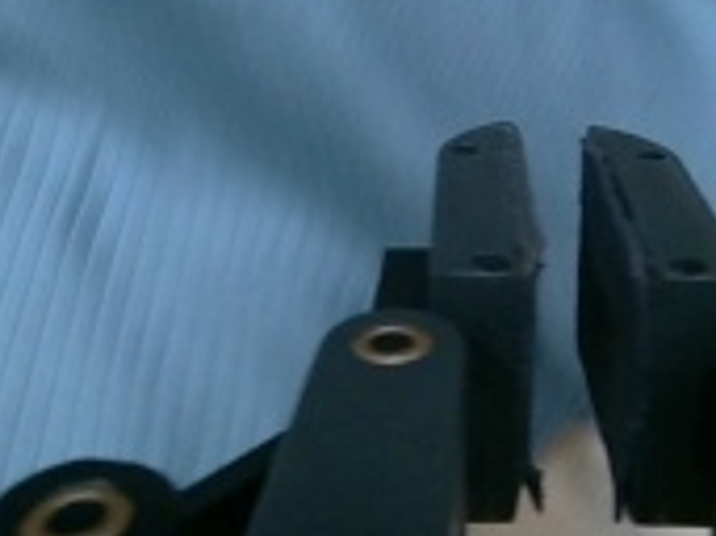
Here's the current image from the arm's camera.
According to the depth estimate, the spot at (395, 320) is seven centimetres from the camera.
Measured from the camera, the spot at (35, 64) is twelve centimetres away.
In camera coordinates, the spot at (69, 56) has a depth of twelve centimetres.
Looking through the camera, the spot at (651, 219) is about eight centimetres away.
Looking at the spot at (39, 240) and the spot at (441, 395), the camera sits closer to the spot at (441, 395).
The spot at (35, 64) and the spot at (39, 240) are three centimetres apart.
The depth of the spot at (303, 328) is eleven centimetres.
